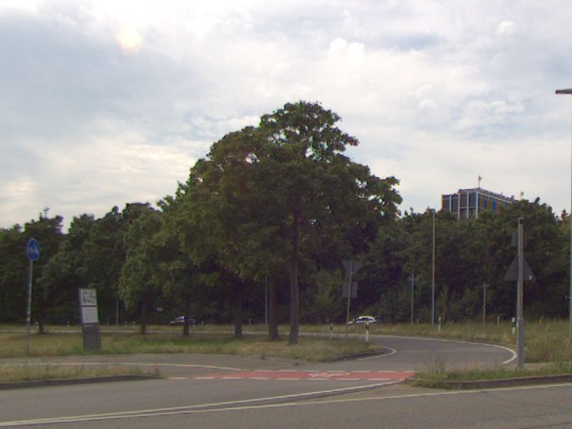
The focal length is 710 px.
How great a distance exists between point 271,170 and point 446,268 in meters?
27.4

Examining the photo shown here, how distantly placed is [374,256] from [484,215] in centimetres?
1647

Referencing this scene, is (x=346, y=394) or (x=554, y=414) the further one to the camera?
(x=346, y=394)

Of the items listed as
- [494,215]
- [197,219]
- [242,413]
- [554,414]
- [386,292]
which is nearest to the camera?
[554,414]

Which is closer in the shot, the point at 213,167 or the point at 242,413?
the point at 242,413

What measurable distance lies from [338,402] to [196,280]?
39406 mm

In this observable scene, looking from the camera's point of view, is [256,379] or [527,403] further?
[256,379]

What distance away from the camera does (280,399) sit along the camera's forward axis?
1106cm

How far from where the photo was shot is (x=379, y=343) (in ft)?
102

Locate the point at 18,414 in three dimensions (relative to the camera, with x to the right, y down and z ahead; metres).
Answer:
(-3.68, 2.66, 9.96)

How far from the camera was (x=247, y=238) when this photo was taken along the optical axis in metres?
28.8

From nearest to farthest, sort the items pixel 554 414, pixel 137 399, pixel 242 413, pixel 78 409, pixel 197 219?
pixel 554 414, pixel 242 413, pixel 78 409, pixel 137 399, pixel 197 219

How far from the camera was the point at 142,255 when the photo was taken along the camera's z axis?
54411 mm

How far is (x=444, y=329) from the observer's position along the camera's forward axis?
1725 inches

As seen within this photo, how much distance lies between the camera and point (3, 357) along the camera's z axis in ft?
63.0

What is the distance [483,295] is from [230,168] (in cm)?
4504

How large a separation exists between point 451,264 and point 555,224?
27043mm

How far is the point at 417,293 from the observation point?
75436 mm

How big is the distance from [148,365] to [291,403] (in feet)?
26.0

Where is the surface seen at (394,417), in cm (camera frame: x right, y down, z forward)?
(141, 253, 889)

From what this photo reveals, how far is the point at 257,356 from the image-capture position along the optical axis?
71.6 feet

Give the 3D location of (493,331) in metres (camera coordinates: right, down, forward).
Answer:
(11.00, 5.92, 36.29)

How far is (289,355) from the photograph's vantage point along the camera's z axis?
22703 millimetres
